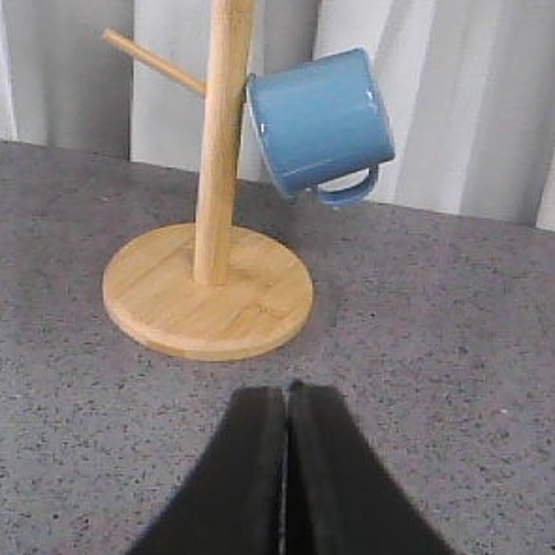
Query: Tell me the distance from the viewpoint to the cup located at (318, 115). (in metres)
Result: 0.490 metres.
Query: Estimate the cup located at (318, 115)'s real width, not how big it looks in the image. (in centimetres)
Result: 6.9 centimetres.
